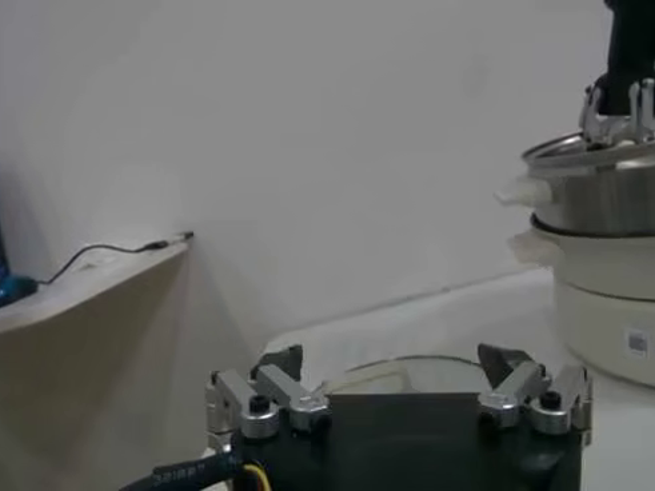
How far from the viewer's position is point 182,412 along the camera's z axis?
86.9 cm

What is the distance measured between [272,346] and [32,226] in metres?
0.490

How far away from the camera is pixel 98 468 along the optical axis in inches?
36.10

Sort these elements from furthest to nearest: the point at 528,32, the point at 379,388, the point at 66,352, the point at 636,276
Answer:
the point at 66,352 > the point at 528,32 > the point at 379,388 > the point at 636,276

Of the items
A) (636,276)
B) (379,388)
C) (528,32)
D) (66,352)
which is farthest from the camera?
(66,352)

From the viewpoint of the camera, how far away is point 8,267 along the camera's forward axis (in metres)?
0.804

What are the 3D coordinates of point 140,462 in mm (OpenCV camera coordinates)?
(-371, 433, 903)

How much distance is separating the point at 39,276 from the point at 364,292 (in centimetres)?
60.2

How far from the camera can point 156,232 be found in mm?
807

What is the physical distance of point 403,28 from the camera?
27.00 inches

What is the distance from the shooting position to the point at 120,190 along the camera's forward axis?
2.626 feet

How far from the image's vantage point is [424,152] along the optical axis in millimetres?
719

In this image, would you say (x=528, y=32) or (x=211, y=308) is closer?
(x=528, y=32)

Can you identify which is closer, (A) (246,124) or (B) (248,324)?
(A) (246,124)

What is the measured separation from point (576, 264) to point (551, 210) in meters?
0.056

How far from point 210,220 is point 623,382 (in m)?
0.653

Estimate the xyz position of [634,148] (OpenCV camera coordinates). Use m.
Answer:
(0.227, -0.072, 0.302)

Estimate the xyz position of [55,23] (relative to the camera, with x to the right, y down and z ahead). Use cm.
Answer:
(-44.2, -36.2, 75.8)

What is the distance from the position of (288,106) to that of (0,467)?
0.925m

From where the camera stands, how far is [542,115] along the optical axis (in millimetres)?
682

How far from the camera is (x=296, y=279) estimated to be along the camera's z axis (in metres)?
0.791

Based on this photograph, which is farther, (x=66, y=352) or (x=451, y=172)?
(x=66, y=352)

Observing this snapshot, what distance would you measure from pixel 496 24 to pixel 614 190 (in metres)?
0.460
